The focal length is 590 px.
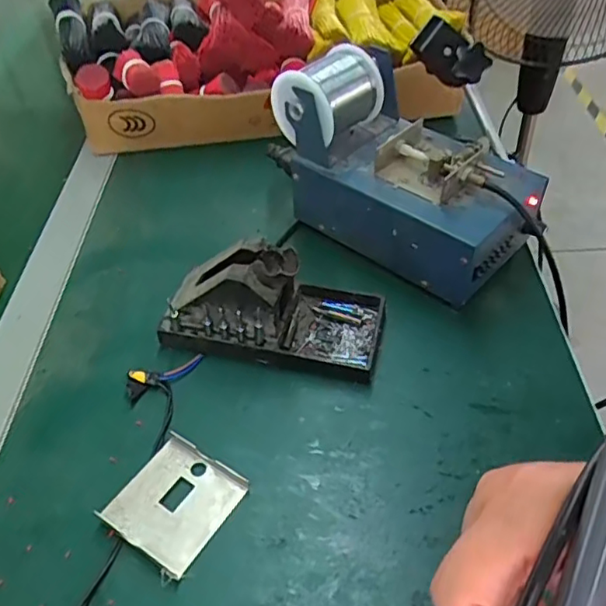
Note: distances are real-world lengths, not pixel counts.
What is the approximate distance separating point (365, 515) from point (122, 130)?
0.492 m

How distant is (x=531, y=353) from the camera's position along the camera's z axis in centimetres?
44.2

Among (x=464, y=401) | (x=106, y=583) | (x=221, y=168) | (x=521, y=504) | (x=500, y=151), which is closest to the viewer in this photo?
(x=521, y=504)

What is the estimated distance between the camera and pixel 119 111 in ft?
2.082

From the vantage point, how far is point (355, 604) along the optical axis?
1.060ft

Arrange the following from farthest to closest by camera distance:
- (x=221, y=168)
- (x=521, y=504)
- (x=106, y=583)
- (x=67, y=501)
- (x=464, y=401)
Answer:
1. (x=221, y=168)
2. (x=464, y=401)
3. (x=67, y=501)
4. (x=106, y=583)
5. (x=521, y=504)

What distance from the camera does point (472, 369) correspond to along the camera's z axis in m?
0.429

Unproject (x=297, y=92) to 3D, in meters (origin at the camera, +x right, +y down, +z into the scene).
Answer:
(-0.005, -0.172, 0.483)

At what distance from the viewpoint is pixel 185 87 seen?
26.97 inches

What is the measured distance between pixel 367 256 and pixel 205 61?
1.142ft

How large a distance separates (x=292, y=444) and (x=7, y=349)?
0.791 ft

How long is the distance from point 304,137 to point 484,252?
0.592 ft

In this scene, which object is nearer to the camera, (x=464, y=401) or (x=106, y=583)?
(x=106, y=583)

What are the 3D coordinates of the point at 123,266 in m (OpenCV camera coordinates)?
(-0.164, -0.034, 0.539)

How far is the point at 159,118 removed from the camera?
64.4 centimetres

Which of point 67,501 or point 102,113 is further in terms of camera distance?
point 102,113

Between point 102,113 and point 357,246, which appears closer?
point 357,246

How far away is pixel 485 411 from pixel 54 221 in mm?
430

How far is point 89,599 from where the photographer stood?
326mm

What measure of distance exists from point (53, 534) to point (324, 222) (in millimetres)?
325

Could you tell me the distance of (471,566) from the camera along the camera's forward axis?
174mm

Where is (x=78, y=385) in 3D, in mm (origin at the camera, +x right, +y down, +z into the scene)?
(-163, 60, 431)

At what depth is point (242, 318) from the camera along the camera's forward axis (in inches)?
16.79
